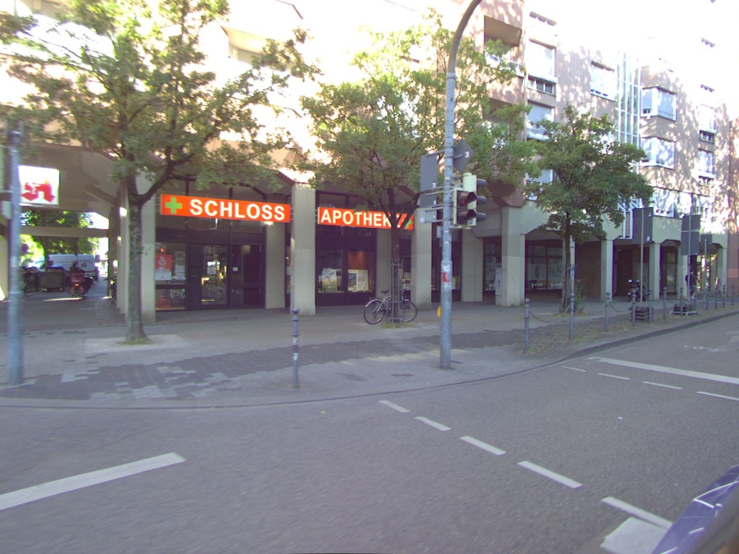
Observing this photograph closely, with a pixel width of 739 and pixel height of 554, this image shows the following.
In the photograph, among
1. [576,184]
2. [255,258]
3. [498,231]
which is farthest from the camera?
[498,231]

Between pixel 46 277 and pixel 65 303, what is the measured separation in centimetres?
1215

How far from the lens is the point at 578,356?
901 cm

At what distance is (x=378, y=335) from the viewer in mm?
10632

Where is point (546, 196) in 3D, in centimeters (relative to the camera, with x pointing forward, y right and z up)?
(1559, 583, 258)

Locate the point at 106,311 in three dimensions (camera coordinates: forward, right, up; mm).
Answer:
(14324, -8508, -1085)

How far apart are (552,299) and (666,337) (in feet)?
37.3

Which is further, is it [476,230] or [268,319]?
[476,230]

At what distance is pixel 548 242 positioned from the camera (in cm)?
2539

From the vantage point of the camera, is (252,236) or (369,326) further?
(252,236)

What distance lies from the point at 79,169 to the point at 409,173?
12093mm

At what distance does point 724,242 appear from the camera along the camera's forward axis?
102 feet

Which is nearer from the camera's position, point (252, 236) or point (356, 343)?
point (356, 343)

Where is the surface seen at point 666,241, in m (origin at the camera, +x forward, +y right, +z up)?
(29.21, 18.03, 2.07)

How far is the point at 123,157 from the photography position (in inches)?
350

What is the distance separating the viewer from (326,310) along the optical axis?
16.1 m

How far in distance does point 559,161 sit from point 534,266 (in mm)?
9166

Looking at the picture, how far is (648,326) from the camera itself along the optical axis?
43.0ft

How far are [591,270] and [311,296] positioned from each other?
19.4m

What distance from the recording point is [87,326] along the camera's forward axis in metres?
11.1

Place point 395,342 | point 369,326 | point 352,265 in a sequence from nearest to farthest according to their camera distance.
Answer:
point 395,342
point 369,326
point 352,265

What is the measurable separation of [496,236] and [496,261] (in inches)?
48.1

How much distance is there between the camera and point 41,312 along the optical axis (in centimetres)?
1392
